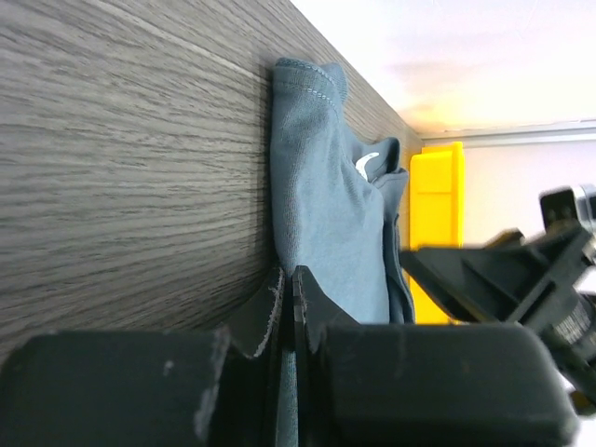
Estimate how far from the lens the surface at (338, 20) is. Roughly is fine. Spell it out.
eight inches
From the camera's point of view, which is nearer: the surface at (326, 242) or the surface at (175, 288)?
the surface at (175, 288)
What's the front-to-back distance from the surface at (506, 340) to the surface at (553, 57), relative to the camera? Roughly is fine. Spell it out.
ten inches
Find the real distance, not the image one, between the surface at (70, 328) and the surface at (338, 20). Roughly is fine. Spell it out.
eight inches
Relative to the camera, is the surface at (206, 248) farther off than the surface at (70, 328)? Write 1 for yes and 0 for no.
1
